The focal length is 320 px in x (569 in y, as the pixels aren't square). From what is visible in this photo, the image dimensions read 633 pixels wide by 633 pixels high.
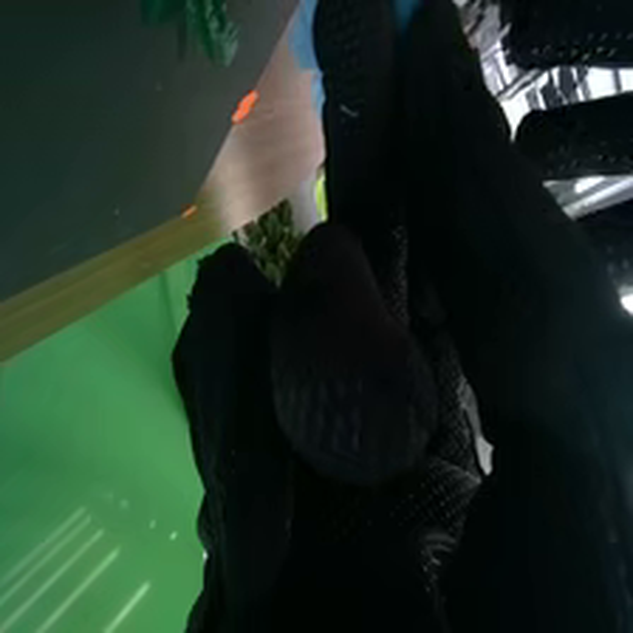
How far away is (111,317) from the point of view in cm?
107.3
